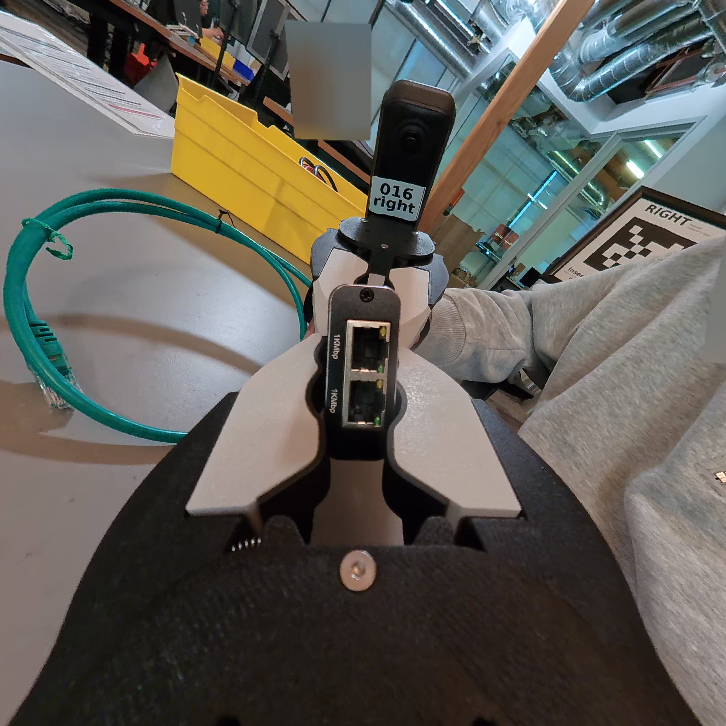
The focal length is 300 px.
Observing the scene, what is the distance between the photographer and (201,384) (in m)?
0.189

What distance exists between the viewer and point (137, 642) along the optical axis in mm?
43

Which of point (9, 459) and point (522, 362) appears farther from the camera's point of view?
point (522, 362)

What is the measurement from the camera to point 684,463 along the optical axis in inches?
8.56

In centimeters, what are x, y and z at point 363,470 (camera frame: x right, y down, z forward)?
(0.0, 7.5, 21.4)

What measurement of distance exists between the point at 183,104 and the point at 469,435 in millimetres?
473

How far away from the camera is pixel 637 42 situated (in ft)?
8.019

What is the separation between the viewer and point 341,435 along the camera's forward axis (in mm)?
93

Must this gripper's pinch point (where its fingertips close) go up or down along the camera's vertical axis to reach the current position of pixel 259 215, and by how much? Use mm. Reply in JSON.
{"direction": "up", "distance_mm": 188}

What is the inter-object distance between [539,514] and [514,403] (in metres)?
0.530

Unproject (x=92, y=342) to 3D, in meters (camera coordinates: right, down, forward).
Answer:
(-0.149, -0.011, 0.168)

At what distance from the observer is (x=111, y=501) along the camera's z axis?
124 mm

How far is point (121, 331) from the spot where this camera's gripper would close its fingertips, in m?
0.150

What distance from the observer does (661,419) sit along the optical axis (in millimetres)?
249

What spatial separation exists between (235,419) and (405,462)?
4.8 cm

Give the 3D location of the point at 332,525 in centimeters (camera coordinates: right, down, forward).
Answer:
(-1.7, 9.1, 17.1)

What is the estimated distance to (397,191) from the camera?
222 millimetres

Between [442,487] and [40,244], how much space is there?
0.193 m

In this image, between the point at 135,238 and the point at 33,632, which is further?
the point at 135,238

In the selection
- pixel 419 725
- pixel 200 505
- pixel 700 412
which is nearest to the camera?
pixel 419 725

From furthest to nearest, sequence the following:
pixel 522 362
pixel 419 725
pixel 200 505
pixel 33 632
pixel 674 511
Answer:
pixel 522 362 → pixel 674 511 → pixel 33 632 → pixel 200 505 → pixel 419 725

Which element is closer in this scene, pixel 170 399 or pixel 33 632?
pixel 33 632

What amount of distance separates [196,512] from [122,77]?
366.3 cm

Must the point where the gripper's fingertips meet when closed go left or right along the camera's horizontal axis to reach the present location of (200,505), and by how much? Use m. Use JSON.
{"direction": "left", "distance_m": 0.033}

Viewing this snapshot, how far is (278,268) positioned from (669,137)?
4.005 meters

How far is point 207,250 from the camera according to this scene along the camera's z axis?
0.307m

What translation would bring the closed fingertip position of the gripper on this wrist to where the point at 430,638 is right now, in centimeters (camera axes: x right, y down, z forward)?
(1.1, 4.8, -10.1)
